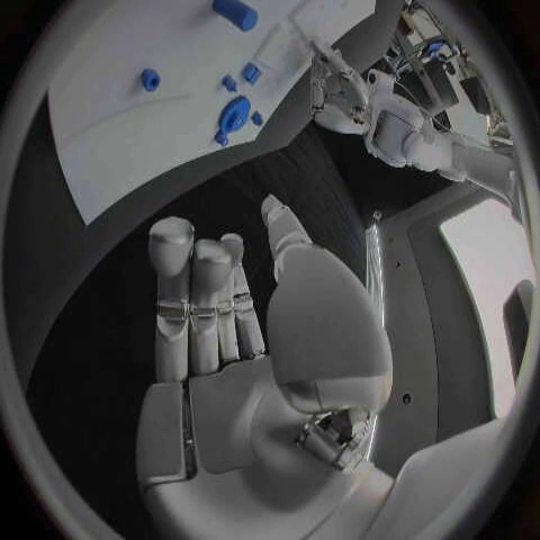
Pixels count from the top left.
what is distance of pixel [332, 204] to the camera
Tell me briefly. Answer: The distance from the camera to pixel [332, 204] is 171.4 cm.
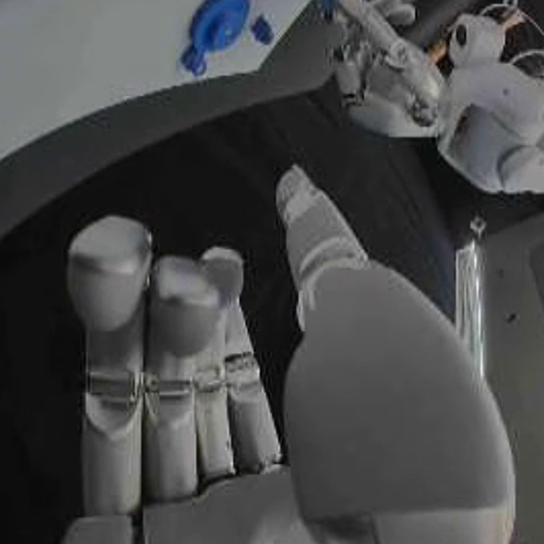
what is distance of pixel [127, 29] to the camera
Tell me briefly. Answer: The distance from the camera to pixel [127, 29] is 15.8 cm.
